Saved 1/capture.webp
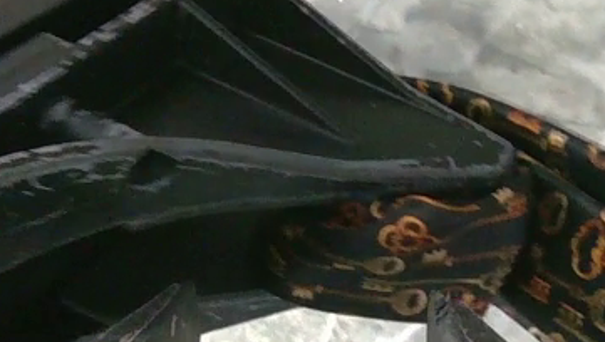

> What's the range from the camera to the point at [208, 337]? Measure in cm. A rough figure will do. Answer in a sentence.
From the lens, the point at [208, 337] is about 31 cm away.
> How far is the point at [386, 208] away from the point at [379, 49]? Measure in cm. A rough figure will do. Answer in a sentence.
The segment joining the point at [386, 208] and the point at [379, 49] has a length of 7 cm.
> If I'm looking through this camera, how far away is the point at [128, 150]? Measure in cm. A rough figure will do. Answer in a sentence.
The range from the camera to the point at [128, 150] is 13 cm.
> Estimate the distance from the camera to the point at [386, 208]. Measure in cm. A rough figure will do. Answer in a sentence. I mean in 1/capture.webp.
Looking through the camera, the point at [386, 208] is about 15 cm away.
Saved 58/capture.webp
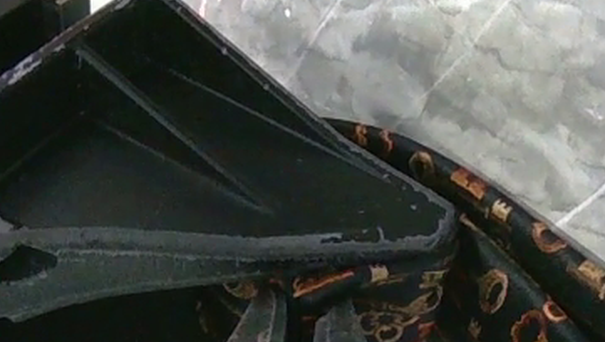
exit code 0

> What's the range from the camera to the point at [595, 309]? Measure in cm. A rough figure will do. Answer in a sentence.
The picture puts the point at [595, 309] at a depth of 13 cm.
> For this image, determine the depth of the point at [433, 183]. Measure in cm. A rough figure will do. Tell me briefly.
The camera depth at the point at [433, 183] is 16 cm.
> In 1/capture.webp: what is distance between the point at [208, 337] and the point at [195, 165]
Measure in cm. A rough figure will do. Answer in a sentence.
The Euclidean distance from the point at [208, 337] to the point at [195, 165] measures 19 cm.
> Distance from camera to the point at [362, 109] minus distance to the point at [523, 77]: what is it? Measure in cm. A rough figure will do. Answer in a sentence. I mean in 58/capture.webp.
The camera's distance to the point at [362, 109] is greater than its distance to the point at [523, 77] by 4 cm.
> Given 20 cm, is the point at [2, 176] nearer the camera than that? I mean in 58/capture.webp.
yes
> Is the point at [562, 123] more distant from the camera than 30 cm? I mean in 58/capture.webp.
no
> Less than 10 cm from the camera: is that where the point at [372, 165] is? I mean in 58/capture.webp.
no
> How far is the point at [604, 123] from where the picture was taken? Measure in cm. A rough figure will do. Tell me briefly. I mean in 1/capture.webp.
The point at [604, 123] sits 16 cm from the camera.
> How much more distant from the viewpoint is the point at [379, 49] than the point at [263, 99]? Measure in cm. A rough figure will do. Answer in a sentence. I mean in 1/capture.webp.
The point at [379, 49] is more remote from the camera than the point at [263, 99] by 5 cm.
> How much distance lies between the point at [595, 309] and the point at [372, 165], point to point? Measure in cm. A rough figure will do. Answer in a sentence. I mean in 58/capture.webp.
The real-world distance between the point at [595, 309] and the point at [372, 165] is approximately 5 cm.
